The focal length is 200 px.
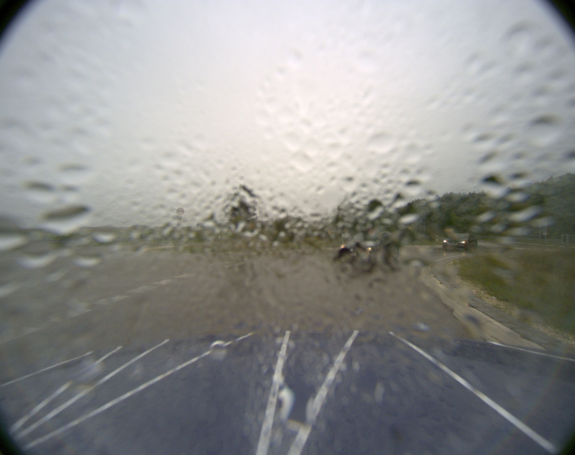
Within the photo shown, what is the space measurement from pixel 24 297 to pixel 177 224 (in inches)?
413

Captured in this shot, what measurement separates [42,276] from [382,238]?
14.5 metres

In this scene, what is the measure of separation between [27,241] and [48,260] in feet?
28.1

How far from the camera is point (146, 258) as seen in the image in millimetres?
12028

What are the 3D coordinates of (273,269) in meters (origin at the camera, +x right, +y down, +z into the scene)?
(-0.63, 1.64, 8.31)

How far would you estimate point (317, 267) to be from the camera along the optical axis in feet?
28.3

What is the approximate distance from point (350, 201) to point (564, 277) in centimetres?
2023

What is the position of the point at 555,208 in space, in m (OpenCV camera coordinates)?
(47.10, -3.65, 35.58)

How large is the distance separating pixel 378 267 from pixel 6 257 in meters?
21.9

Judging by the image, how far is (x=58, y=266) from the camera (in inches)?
386

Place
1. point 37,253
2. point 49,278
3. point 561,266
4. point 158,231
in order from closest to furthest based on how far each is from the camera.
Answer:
point 561,266 < point 49,278 < point 37,253 < point 158,231

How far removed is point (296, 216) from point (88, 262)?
18666 mm

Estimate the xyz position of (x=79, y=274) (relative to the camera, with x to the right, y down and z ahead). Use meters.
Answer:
(-8.08, 1.74, 7.82)

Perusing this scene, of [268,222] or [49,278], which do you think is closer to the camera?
[49,278]

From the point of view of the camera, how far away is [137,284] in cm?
631

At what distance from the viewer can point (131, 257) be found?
12555mm

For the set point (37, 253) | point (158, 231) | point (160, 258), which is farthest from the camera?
point (158, 231)

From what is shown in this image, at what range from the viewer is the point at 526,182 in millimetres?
45887

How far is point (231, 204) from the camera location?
19089 millimetres

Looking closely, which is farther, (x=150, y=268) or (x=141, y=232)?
(x=141, y=232)

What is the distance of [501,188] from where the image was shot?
4458 centimetres

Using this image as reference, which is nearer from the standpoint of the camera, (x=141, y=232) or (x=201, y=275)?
(x=201, y=275)

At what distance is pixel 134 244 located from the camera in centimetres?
2211
